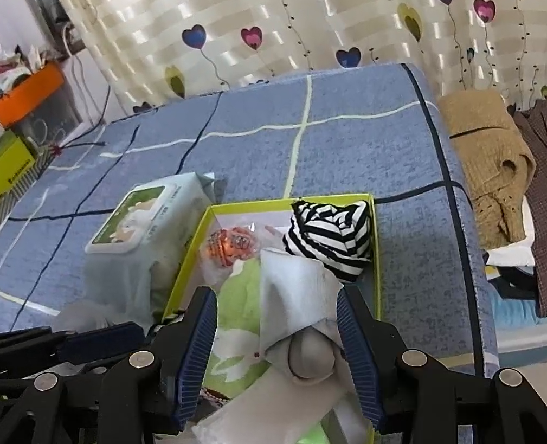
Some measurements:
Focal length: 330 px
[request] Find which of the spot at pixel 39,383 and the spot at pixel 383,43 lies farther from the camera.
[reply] The spot at pixel 383,43.
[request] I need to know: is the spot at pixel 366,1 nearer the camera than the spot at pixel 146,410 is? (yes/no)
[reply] No.
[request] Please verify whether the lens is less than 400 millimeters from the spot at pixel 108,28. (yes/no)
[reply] No.
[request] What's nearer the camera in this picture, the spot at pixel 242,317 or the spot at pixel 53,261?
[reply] The spot at pixel 242,317.
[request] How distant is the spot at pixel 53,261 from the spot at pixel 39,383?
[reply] 410 millimeters.
